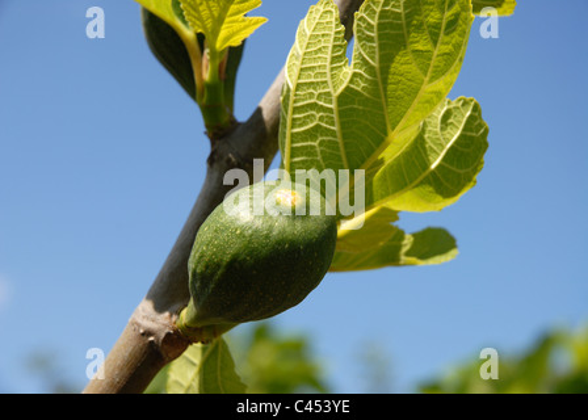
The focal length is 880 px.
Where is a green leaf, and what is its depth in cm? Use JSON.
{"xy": [399, 251], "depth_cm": 22.9}
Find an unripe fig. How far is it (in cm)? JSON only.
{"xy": [257, 256], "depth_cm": 17.2}
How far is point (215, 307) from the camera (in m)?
0.179
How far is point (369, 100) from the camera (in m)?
0.189
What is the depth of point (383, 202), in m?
0.199
